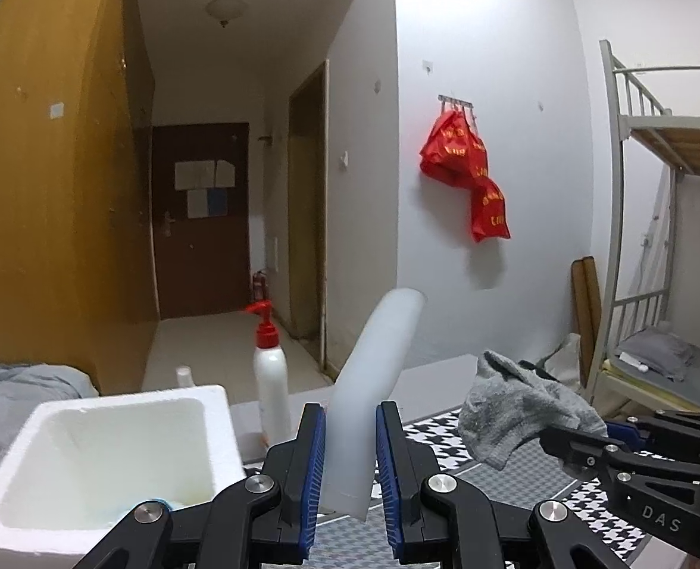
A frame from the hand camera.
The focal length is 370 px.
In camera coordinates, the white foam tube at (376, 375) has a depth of 0.138 m.
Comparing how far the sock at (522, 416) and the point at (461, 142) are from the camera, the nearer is the sock at (522, 416).
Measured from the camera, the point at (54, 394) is 0.909 m away.
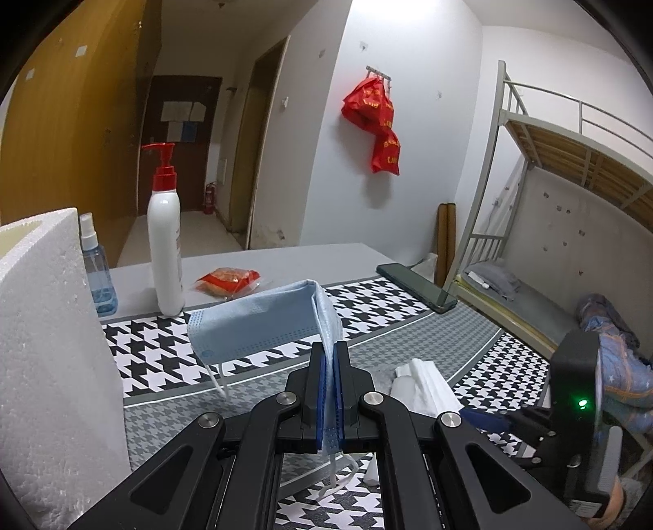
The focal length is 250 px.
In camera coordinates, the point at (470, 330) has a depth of 0.363 m.
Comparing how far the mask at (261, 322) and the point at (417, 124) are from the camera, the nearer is the mask at (261, 322).
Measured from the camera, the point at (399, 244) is 1.942 m away.
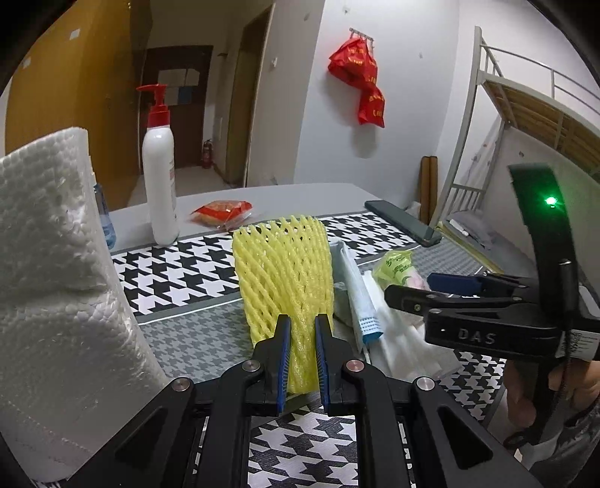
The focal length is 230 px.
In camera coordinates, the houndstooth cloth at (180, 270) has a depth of 0.227 m.
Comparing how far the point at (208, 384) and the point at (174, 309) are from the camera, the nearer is the point at (208, 384).
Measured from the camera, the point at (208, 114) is 2.810 m away.
